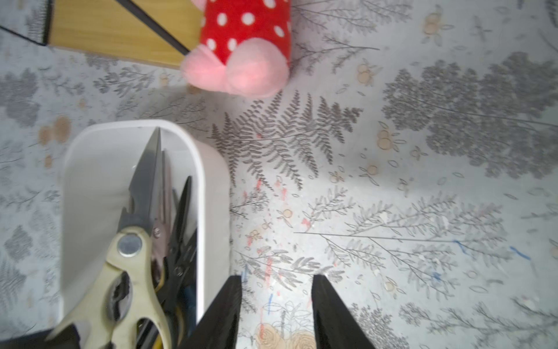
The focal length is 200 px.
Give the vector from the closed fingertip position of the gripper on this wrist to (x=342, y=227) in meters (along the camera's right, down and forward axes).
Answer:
(0.062, -0.004, 0.089)

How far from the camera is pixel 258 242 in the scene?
20.7 cm

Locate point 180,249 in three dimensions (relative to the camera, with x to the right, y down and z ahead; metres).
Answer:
(-0.105, 0.077, 0.213)

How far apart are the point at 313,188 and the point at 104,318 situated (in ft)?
0.612

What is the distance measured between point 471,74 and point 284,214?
0.192 m

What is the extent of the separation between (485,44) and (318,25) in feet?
0.444

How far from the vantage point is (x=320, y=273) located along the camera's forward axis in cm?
18.9

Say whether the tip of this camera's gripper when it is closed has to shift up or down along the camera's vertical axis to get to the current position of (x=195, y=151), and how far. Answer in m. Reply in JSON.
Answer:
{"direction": "up", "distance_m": 0.067}

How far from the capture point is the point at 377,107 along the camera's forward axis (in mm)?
176

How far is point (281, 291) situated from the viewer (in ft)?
0.656

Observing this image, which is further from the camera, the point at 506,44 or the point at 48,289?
the point at 48,289

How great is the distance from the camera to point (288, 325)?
0.650 ft

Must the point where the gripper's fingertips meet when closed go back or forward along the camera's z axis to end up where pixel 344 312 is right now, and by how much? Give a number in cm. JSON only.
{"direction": "back", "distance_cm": 2.6}

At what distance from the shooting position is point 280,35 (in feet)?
0.478

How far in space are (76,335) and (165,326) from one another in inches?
2.13

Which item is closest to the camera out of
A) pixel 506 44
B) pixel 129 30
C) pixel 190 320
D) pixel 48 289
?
pixel 506 44

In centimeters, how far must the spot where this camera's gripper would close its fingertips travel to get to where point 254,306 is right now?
14.0

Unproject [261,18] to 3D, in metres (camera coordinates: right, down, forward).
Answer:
(-0.011, -0.104, 0.140)

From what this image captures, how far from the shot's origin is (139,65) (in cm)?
25.2

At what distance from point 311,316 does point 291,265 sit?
0.162ft

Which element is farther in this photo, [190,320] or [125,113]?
[125,113]

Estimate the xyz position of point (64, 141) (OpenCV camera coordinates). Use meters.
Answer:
(-0.315, -0.046, 0.290)

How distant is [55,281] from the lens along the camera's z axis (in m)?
0.295

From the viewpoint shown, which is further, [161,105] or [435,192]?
[161,105]

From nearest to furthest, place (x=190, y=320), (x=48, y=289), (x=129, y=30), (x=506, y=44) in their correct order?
(x=506, y=44), (x=190, y=320), (x=129, y=30), (x=48, y=289)

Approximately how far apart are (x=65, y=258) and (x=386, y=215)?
1.022 feet

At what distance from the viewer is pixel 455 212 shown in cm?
16.0
